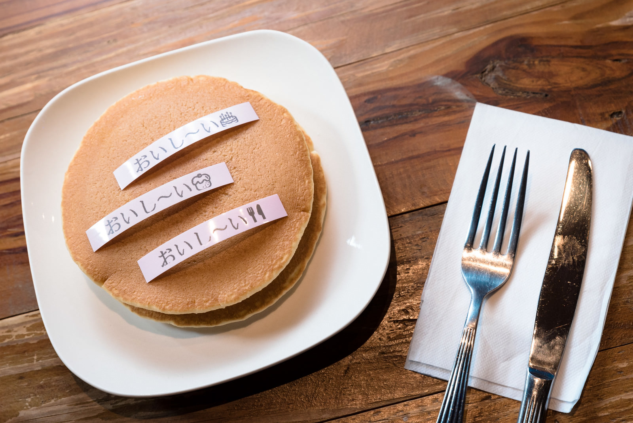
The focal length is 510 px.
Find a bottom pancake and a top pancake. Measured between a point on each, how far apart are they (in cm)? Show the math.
Bottom pancake: pixel (273, 286), depth: about 25.7 cm
Top pancake: pixel (251, 175), depth: about 25.0 cm
Offset across the image: about 5.7 cm
Depth offset = 25.7 - 25.0 = 0.7 cm
Distance = sqrt(offset across the image^2 + depth offset^2) = sqrt(5.7^2 + 0.7^2) = 5.7 cm
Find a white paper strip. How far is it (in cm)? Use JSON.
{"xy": [210, 234], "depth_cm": 23.7}
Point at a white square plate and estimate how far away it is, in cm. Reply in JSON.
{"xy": [235, 344], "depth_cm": 25.3}
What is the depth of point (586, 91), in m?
0.301
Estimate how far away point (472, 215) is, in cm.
26.9
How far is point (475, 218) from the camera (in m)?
0.267
